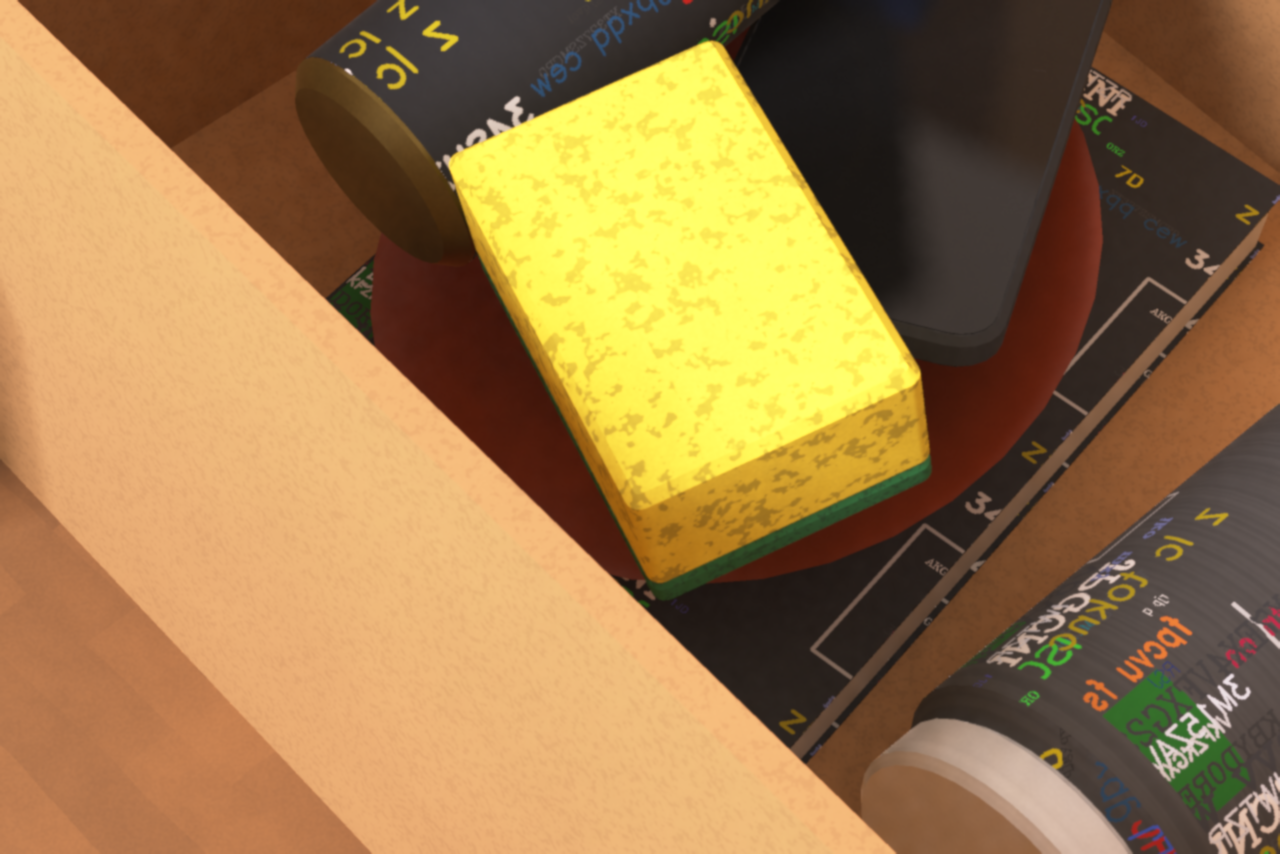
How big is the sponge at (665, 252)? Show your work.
Physical span ≈ 9.5 cm
Opposite edges: (584, 96), (812, 532)
Span in pixels = √((812 - 584)² + (532 - 96)²) = 492 px
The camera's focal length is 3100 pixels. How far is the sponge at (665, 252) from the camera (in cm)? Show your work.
Distance from the camera = focal length · physical span / span in pixels = 3100 · 9.5 / 492 = 59.9 cm
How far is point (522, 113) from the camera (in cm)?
61.7
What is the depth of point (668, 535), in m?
0.557
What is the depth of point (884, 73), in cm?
66.7
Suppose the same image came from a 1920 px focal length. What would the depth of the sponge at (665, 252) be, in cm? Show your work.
Distance from the camera = focal length · physical span / span in pixels = 1920 · 9.5 / 492 = 37.1 cm
